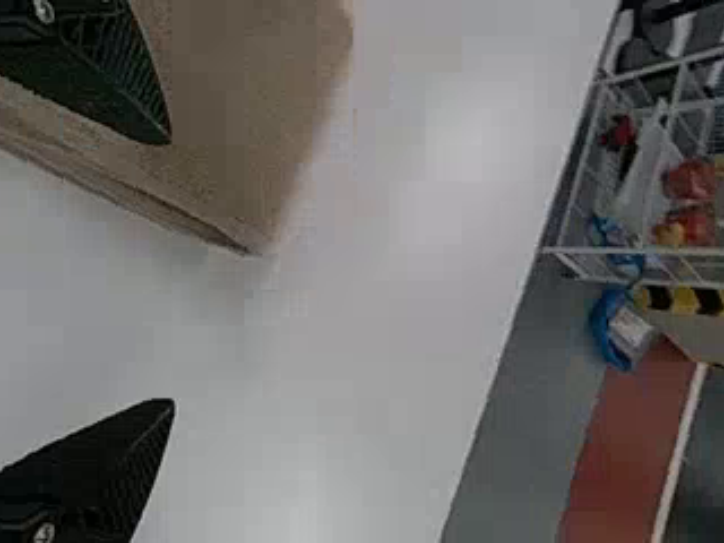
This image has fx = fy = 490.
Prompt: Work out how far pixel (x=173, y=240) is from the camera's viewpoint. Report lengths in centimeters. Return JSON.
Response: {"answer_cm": 31.0}

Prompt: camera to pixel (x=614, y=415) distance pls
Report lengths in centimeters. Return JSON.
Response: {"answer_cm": 219.4}

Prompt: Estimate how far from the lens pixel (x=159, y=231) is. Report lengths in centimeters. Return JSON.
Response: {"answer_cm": 30.6}

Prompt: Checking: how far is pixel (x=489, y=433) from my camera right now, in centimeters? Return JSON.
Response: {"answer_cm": 172.2}

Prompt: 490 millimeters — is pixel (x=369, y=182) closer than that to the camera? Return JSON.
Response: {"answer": true}

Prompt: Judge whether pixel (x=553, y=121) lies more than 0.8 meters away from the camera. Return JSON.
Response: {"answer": false}

